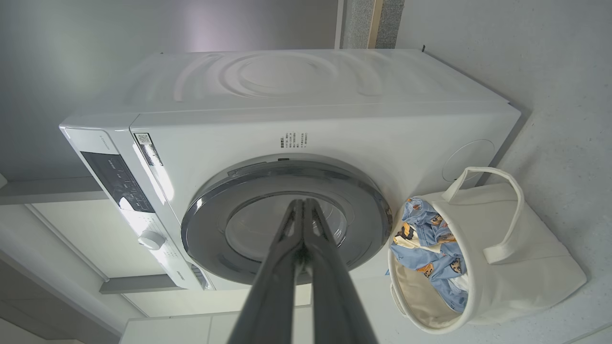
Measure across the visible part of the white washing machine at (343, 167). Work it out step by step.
Physical span: about 82.2 cm
Opposite edges: (92, 174), (488, 163)
Apparent span = sqrt((488 - 92)^2 + (174 - 163)^2) = 396 px
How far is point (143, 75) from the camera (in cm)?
56.6
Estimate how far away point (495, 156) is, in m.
0.520
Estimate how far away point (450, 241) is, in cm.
43.9
